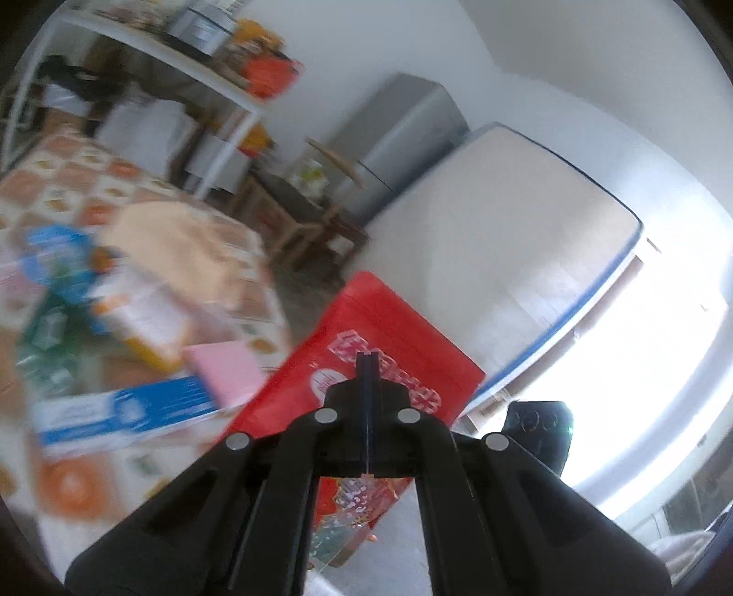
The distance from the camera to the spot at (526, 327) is 1.36 m.
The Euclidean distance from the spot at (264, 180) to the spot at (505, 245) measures 1.39 m.
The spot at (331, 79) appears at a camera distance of 1.80 m.
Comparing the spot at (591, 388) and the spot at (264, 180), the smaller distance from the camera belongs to the spot at (264, 180).
